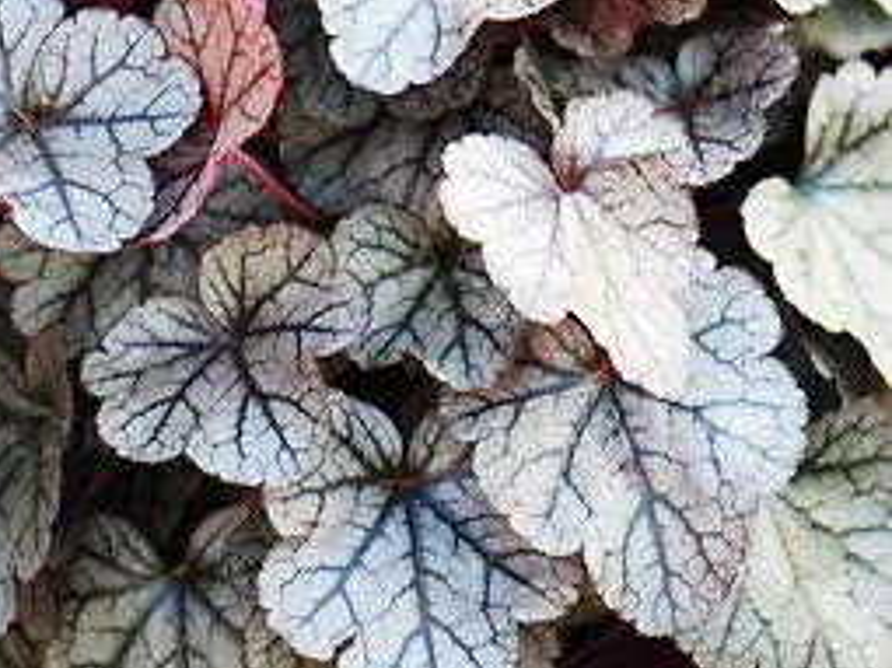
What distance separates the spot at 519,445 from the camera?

59.6 cm

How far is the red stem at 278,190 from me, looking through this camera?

62.6 cm

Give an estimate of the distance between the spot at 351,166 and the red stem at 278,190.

2.2 cm

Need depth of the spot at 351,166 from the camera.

64.2 cm

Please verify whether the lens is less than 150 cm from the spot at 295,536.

yes

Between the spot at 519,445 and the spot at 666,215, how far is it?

5.1 cm

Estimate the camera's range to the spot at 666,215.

59.7 cm

